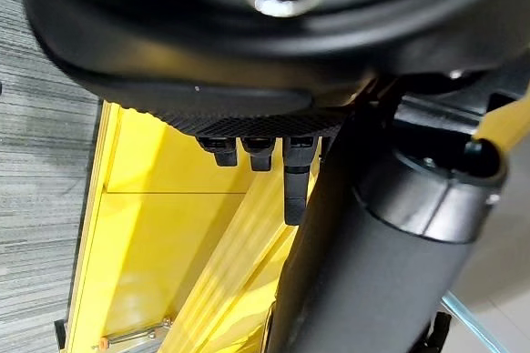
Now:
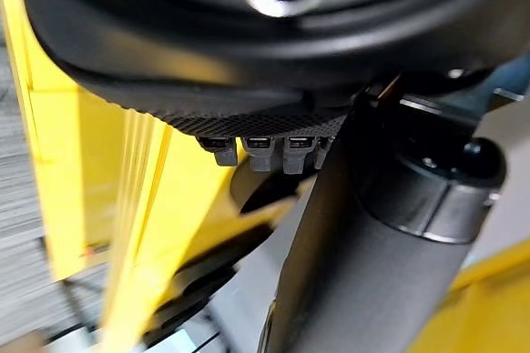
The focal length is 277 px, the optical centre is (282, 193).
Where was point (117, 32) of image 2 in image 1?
on the gripper
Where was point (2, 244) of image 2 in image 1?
[19, 325]
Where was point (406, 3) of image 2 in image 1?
on the gripper
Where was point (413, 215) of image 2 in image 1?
on the gripper
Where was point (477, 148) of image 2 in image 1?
on the gripper
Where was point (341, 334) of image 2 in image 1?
on the gripper
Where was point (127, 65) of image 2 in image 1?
on the gripper
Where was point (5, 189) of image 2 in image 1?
[41, 270]
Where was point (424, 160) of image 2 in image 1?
on the gripper
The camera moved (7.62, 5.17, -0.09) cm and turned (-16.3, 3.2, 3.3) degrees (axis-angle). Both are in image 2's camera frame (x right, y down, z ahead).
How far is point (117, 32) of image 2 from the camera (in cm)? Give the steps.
Match in image 1: it moves with the camera, so can't triangulate
Depth by eye ≈ 4.2 cm
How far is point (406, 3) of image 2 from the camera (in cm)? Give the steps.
Match in image 1: it moves with the camera, so can't triangulate
Depth by eye ≈ 3.6 cm
